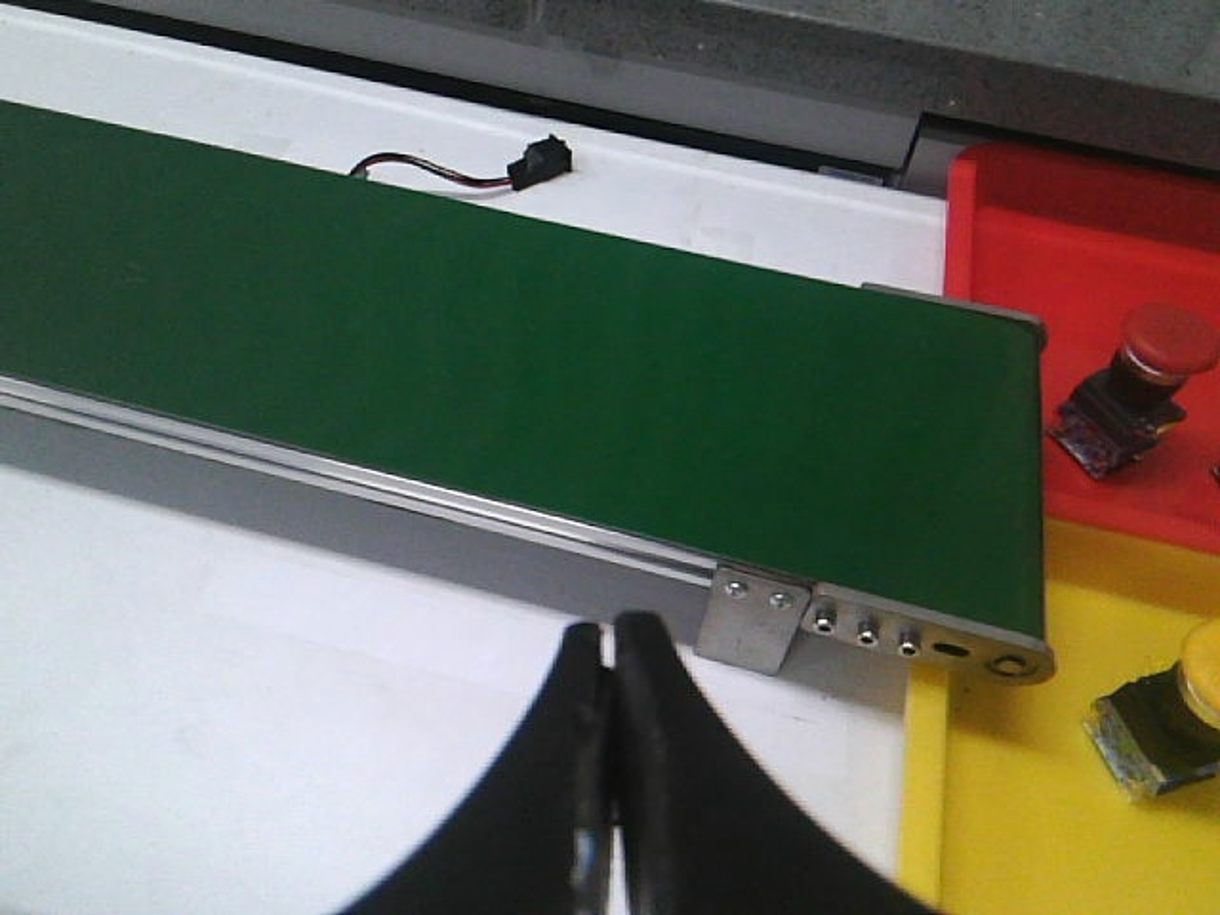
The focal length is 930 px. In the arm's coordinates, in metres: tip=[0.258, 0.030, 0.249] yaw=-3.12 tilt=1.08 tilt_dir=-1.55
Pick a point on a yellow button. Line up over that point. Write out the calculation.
Yellow button: pixel (1184, 717)
Going straight down, the gripper lands: below the image
Error right in the image ≈ 0.182 m
Error up in the image ≈ 0.074 m
Image right, in the arm's axes = (cos(yaw), sin(yaw)) = (cos(-3.12), sin(-3.12)) = (-1.000, -0.022)
Image up, in the arm's axes = (-sin(yaw), cos(yaw)) = (0.022, -1.000)
Move = error right × image right + error up × image up = 0.182 × (-1.000, -0.022) + 0.074 × (0.022, -1.000) = (-0.180, -0.078) m
New position = tip + move = (0.258, 0.030) + (-0.180, -0.078) = (0.078, -0.048) m
Distance to move = √((-0.180)² + (-0.078)²) = 0.196 m
Lined up to begin with (within 0.02 m)? 0.196 ≥ 0.02, so no
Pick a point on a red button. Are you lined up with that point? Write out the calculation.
Red button: pixel (1154, 363)
Going straight down, the gripper lands: below the image
Error right in the image ≈ 0.217 m
Error up in the image ≈ 0.210 m
Image right, in the arm's axes = (cos(yaw), sin(yaw)) = (cos(-3.12), sin(-3.12)) = (-1.000, -0.022)
Image up, in the arm's axes = (-sin(yaw), cos(yaw)) = (0.022, -1.000)
Move = error right × image right + error up × image up = 0.217 × (-1.000, -0.022) + 0.210 × (0.022, -1.000) = (-0.212, -0.215) m
New position = tip + move = (0.258, 0.030) + (-0.212, -0.215) = (0.046, -0.185) m
Distance to move = √((-0.212)² + (-0.215)²) = 0.302 m
Lined up (within 0.02 m)? 0.302 ≥ 0.02, so no
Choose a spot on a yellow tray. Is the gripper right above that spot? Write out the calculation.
Yellow tray: pixel (1068, 763)
Going straight down, the gripper lands: below the image
Error right in the image ≈ 0.163 m
Error up in the image ≈ 0.081 m
Image right, in the arm's axes = (cos(yaw), sin(yaw)) = (cos(-3.12), sin(-3.12)) = (-1.000, -0.022)
Image up, in the arm's axes = (-sin(yaw), cos(yaw)) = (0.022, -1.000)
Move = error right × image right + error up × image up = 0.163 × (-1.000, -0.022) + 0.081 × (0.022, -1.000) = (-0.161, -0.085) m
New position = tip + move = (0.258, 0.030) + (-0.161, -0.085) = (0.097, -0.055) m
Distance to move = √((-0.161)² + (-0.085)²) = 0.182 m
Lined up (within 0.02 m)? 0.182 ≥ 0.02, so no
